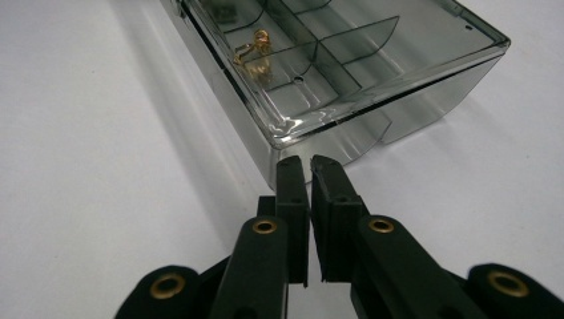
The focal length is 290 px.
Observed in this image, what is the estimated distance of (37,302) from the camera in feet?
0.347

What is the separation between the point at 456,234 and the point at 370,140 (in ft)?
0.192

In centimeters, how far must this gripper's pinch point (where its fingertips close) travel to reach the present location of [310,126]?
2.2

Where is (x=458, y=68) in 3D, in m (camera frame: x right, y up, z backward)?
(0.075, 0.039, -0.122)

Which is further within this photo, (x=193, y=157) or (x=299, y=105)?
(x=299, y=105)

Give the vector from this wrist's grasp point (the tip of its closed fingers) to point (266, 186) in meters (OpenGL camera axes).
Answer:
(-0.016, -0.006, -0.025)

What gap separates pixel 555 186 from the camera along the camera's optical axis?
0.492 feet

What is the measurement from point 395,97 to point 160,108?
119 millimetres

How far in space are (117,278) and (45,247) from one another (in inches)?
1.30

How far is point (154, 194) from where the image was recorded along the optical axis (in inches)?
5.15

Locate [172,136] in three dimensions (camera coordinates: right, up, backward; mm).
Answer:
(-56, 12, -148)

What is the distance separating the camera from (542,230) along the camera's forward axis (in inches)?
5.37

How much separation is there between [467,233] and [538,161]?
69mm

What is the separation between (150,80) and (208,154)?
63 millimetres

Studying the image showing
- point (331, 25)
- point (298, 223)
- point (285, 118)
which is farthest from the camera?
point (331, 25)

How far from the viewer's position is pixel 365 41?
0.174 meters

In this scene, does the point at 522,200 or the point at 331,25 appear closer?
the point at 522,200

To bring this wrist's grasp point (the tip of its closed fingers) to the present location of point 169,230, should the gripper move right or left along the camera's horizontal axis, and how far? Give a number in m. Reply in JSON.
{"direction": "left", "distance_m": 0.057}

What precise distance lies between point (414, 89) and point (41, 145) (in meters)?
0.172

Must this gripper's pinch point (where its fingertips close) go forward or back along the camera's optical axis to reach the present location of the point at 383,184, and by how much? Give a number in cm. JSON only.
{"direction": "forward", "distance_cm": 3.0}

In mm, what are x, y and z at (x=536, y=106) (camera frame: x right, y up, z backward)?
(160, 33, -181)

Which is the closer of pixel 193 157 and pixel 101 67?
pixel 193 157

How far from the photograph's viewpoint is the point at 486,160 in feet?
0.510

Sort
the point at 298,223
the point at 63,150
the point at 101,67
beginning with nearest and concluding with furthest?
the point at 298,223
the point at 63,150
the point at 101,67

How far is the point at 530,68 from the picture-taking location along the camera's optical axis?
20.0 centimetres

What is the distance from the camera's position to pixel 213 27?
0.122 meters

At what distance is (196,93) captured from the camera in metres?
0.165
